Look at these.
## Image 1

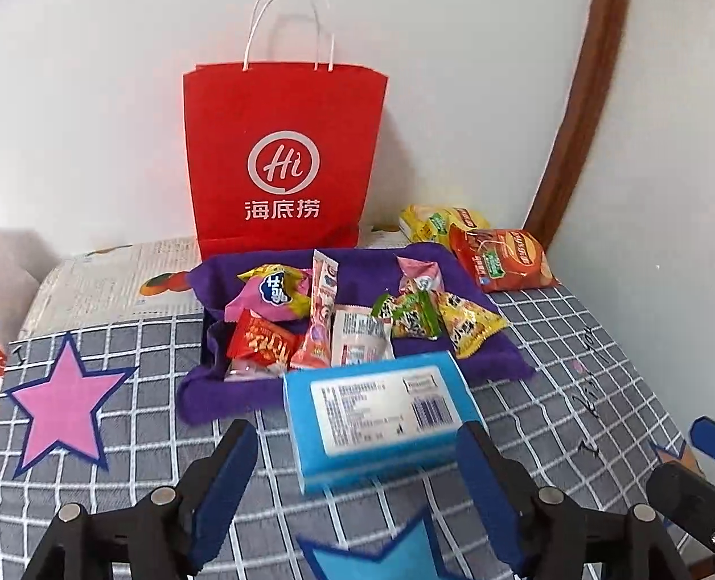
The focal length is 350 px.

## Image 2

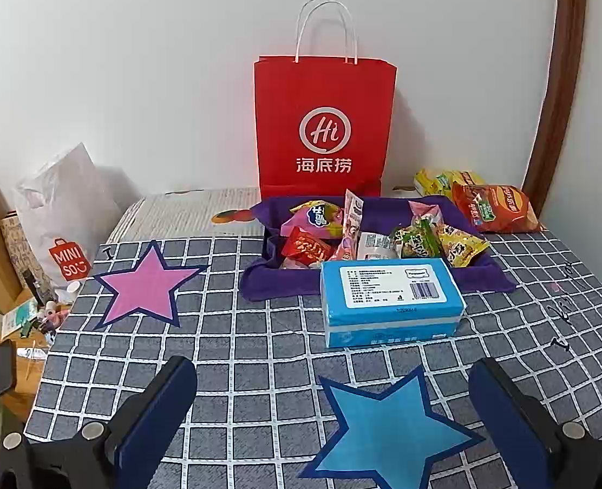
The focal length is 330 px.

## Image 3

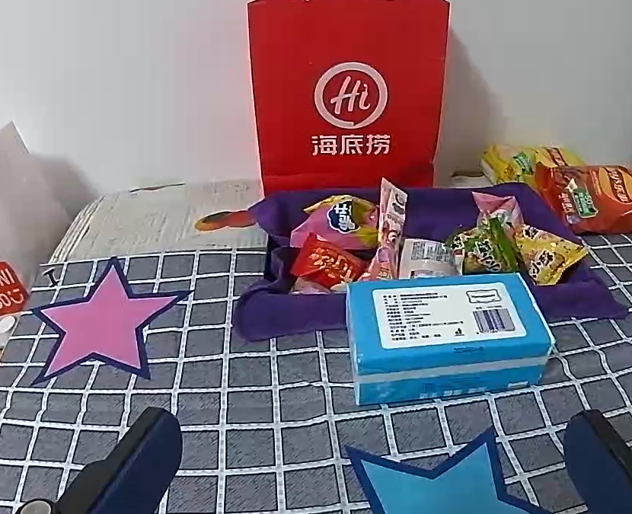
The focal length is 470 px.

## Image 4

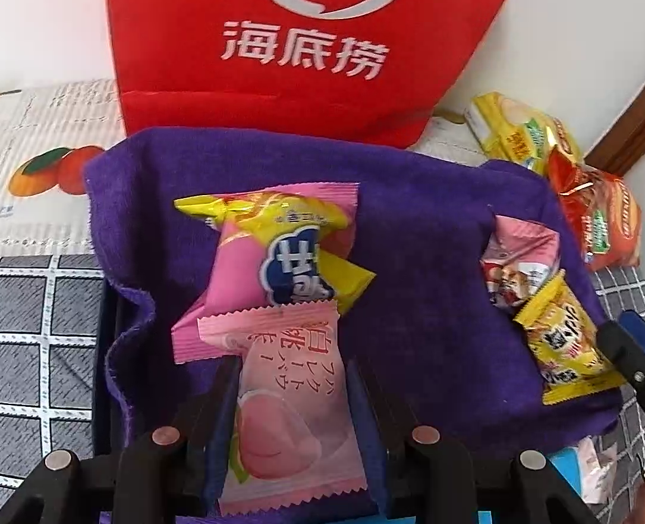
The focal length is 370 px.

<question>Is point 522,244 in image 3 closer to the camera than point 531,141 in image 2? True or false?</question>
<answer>True.</answer>
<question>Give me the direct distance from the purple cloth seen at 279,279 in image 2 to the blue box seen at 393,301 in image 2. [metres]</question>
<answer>Roughly 0.15 m.</answer>
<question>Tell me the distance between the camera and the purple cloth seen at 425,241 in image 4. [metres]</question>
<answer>Roughly 0.24 m.</answer>
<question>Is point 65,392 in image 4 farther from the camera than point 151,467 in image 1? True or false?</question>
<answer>False.</answer>
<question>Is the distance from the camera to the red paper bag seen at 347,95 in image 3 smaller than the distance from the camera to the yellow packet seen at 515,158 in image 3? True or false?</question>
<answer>True.</answer>
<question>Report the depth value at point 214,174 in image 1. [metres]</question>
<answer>Roughly 0.37 m.</answer>
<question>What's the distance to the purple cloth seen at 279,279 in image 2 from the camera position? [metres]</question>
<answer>Roughly 0.41 m.</answer>
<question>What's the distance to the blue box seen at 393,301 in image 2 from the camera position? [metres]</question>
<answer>Roughly 0.34 m.</answer>
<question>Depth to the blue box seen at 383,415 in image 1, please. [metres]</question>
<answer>Roughly 0.25 m.</answer>
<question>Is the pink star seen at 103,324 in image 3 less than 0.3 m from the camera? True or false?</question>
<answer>False.</answer>
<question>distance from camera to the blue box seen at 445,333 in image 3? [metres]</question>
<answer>Roughly 0.33 m.</answer>
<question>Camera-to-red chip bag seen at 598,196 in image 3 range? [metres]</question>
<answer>Roughly 0.53 m.</answer>
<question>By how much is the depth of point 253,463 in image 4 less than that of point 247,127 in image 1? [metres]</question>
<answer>0.26 m.</answer>
